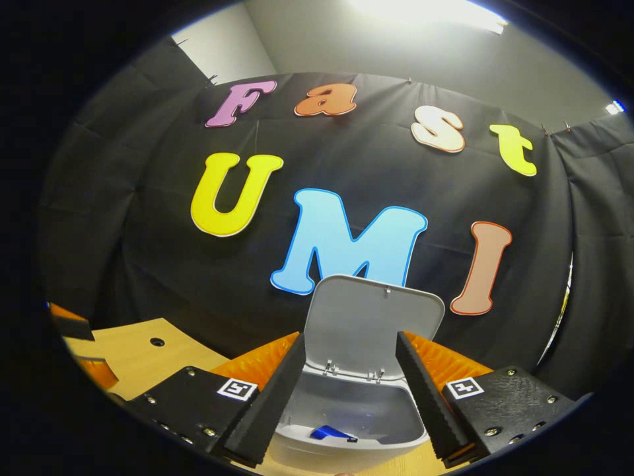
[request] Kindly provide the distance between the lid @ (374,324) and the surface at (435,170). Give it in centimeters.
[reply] 49.3 cm
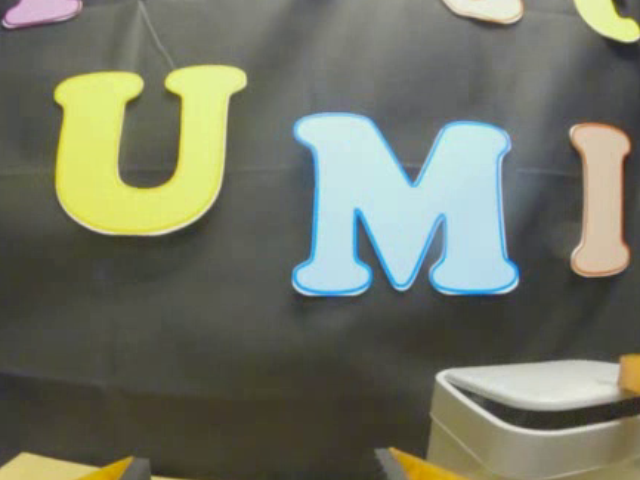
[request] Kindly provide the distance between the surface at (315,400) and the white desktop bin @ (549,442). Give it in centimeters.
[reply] 49.5 cm
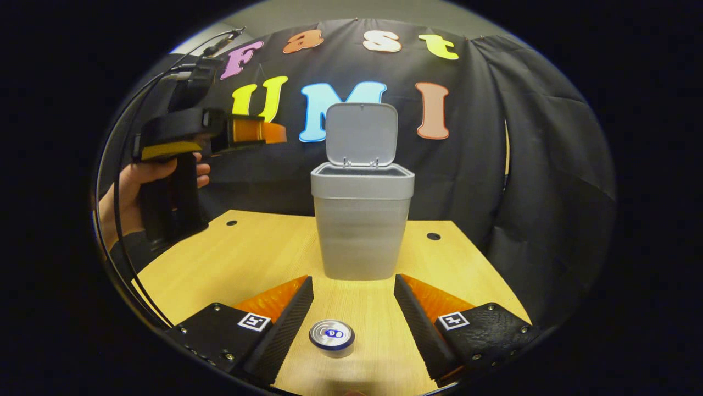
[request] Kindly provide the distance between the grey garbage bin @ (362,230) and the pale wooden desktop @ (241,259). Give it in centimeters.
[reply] 35.9 cm
